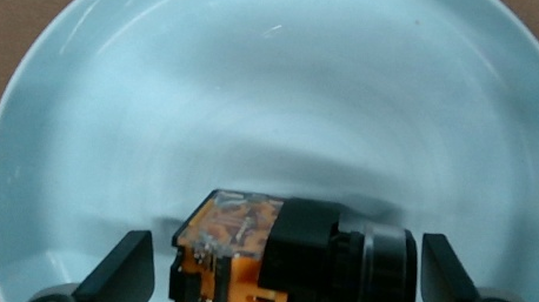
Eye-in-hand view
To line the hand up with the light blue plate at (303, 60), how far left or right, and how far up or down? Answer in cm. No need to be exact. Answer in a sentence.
For a straight-on approach to the light blue plate, shift the end effector 1 centimetre right and 7 centimetres up.
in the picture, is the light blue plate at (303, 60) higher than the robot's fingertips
Yes.
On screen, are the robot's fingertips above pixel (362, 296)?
Yes.
